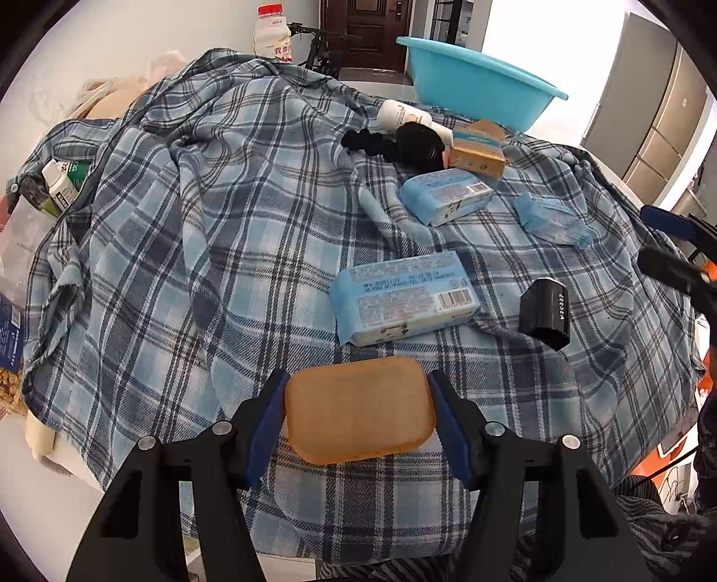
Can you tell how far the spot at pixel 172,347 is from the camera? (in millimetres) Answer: 141 mm
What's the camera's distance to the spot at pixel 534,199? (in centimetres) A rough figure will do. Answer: 21 cm
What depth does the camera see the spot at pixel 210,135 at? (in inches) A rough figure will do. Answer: 8 in
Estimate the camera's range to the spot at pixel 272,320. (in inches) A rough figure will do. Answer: 6 in
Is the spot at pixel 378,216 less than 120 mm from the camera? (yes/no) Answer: no
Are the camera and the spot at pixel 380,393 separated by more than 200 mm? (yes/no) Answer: no
